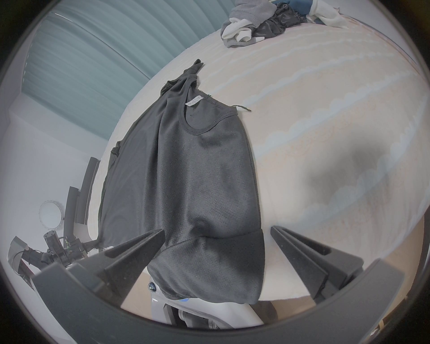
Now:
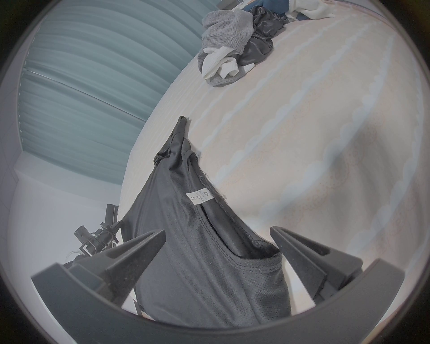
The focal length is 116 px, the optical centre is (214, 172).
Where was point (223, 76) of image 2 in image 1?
[238, 40]
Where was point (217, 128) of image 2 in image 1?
[223, 67]
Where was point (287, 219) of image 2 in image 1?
[261, 100]
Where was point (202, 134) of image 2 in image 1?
[209, 71]
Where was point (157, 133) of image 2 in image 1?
[164, 81]
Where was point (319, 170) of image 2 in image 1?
[287, 79]
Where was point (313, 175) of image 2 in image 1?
[282, 81]
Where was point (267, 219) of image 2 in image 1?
[246, 102]
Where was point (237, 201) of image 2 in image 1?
[226, 98]
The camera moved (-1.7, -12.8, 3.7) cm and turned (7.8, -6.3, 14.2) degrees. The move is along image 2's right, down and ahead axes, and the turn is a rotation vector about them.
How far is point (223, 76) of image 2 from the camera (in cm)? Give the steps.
Match in image 1: (238, 40)
Lens distortion: too large to triangulate
Estimated depth: about 20.0 cm
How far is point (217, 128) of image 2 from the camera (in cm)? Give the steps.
Match in image 1: (223, 67)
Lens distortion: too large to triangulate
Estimated depth: about 19.5 cm
